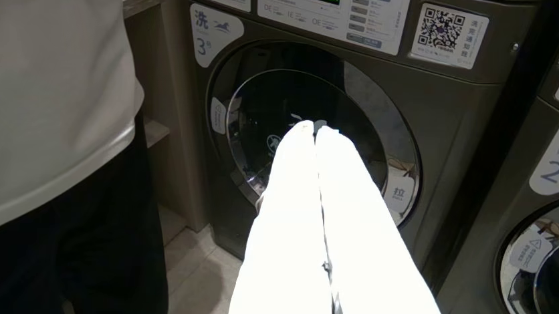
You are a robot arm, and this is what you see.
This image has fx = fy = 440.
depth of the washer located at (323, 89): 90.7cm
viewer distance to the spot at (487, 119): 78.2cm
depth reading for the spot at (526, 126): 73.5cm
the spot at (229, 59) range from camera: 99.9cm
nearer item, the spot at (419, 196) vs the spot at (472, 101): the spot at (472, 101)
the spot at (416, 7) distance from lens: 70.0cm
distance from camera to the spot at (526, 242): 82.7cm
